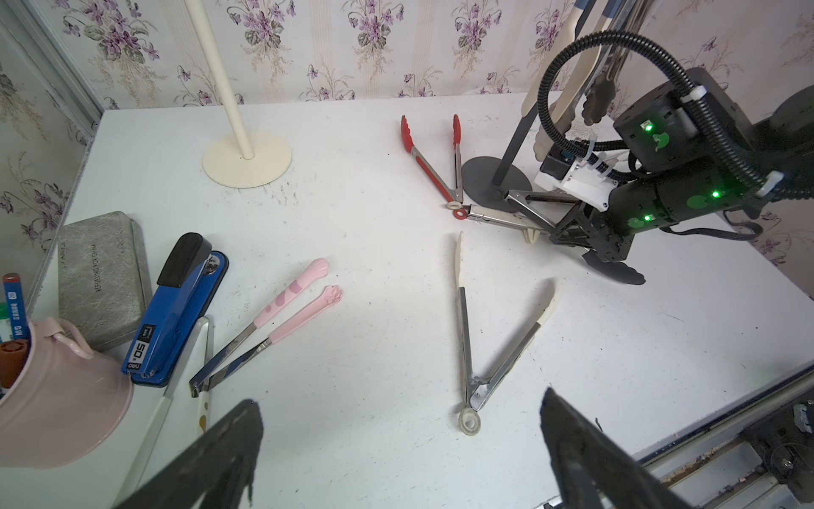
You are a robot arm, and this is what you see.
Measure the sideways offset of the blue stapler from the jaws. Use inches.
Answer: Roughly 9.4 inches to the left.
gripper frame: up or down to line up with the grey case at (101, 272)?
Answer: Move the gripper down.
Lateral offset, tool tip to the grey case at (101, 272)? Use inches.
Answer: It's 13.2 inches to the left.
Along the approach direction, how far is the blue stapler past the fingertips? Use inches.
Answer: I'd say 7.1 inches.
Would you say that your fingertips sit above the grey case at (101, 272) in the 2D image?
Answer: No.
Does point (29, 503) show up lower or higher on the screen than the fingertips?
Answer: Point (29, 503) is lower in the camera image.
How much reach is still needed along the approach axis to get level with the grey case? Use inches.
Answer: Approx. 8.3 inches.
